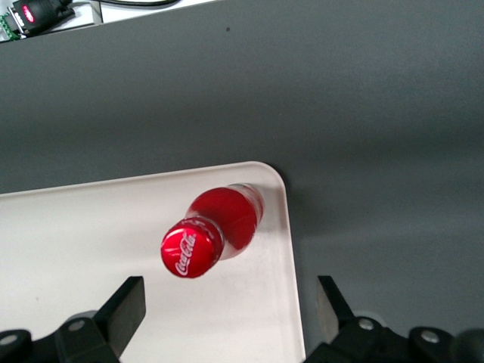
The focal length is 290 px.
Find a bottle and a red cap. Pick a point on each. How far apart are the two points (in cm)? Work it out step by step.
Bottle: pixel (217, 227), depth ≈ 15.7 cm
Red cap: pixel (192, 246), depth ≈ 14.3 cm
Offset across the image ≈ 1.3 cm
Depth offset = 15.7 - 14.3 = 1.4 cm
Distance = √(offset across the image² + depth offset²) = √(1.3² + 1.4²) = 1.9 cm
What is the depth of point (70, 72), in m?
0.33
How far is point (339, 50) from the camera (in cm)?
30.4
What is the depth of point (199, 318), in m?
0.32
